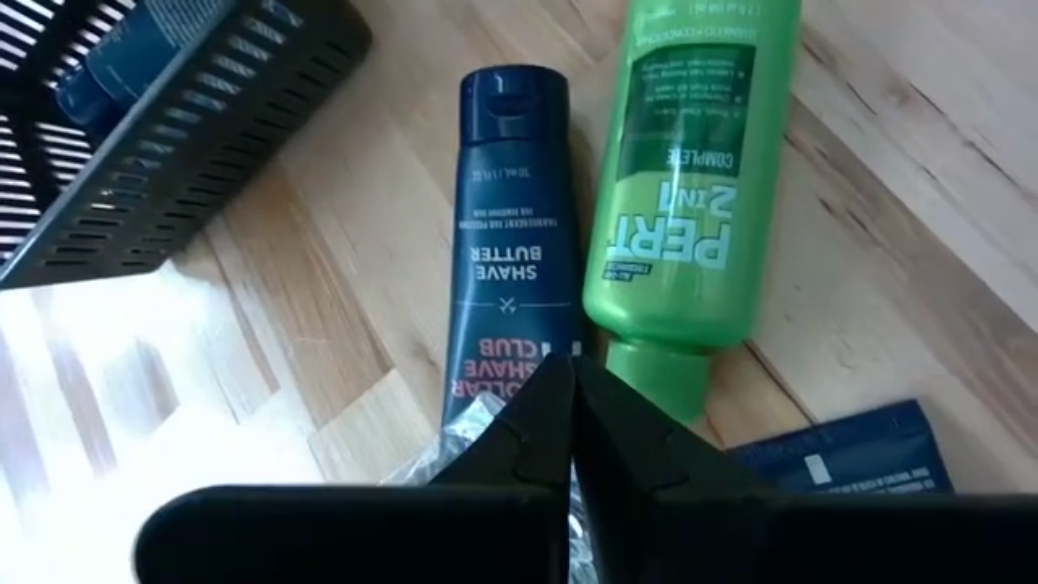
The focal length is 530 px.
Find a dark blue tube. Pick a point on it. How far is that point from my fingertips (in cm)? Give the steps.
Where the fingertips would meet: pixel (571, 388), depth: about 11.0 cm
Dark blue tube: pixel (505, 244), depth: about 12.9 cm
Forward = object depth - fingertip depth = 12.9 - 11.0 = 1.9 cm
Right of the fingertips: about -1.4 cm
Down from the fingertips: about -3.2 cm
Straight-line distance = sqrt(forward^2 + right^2 + down^2) = sqrt(1.9^2 + (-1.4)^2 + (-3.2)^2) = 4.0 cm
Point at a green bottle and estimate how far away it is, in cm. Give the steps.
Location: (690, 179)
Opposite edges: (598, 191), (771, 215)
Size in the image = sqrt((771 - 598)^2 + (215 - 191)^2) = 175 px
True size: about 3.8 cm
Depth = focal length * true size / size in the image = 530 * 3.8 / 175 = 11.5 cm
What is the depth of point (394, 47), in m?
0.174
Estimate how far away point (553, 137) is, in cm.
12.9
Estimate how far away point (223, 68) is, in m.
0.147
